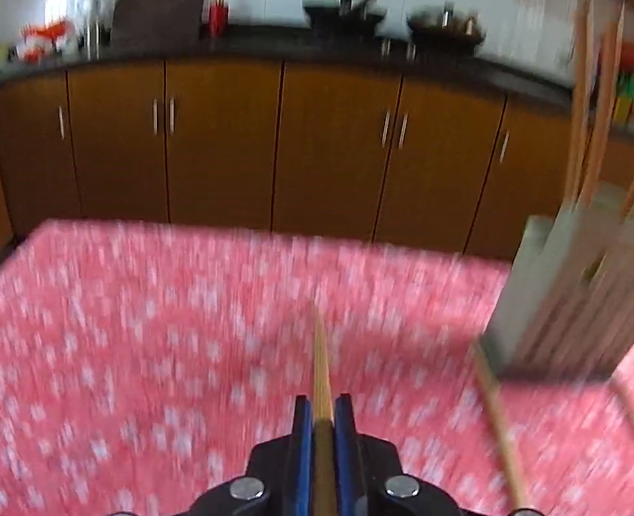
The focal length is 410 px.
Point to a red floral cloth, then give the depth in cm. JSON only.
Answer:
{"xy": [91, 373], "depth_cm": 23.5}

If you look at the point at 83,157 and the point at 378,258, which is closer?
the point at 378,258

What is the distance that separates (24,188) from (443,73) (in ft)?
5.18

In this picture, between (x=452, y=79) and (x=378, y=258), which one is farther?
(x=452, y=79)

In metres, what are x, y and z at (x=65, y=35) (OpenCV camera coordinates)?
(-1.137, -1.060, 1.422)

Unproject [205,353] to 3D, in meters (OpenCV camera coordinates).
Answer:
(-0.076, 0.063, 0.266)

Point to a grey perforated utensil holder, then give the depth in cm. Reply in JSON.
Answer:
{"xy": [584, 299], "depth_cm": 22.6}

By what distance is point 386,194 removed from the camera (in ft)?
4.62

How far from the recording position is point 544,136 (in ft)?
4.22

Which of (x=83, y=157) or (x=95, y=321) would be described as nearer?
(x=95, y=321)

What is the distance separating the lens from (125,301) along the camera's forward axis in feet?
0.99

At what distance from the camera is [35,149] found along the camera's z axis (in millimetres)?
1234

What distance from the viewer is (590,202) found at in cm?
18.9

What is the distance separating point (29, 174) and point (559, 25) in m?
2.42

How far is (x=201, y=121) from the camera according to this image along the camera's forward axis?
49.12 inches

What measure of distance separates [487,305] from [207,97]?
1.14m

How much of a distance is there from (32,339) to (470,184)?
4.633ft

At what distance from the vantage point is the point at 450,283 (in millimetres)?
373

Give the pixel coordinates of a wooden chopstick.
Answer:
(320, 353)

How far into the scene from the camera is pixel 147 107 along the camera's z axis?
1.21m
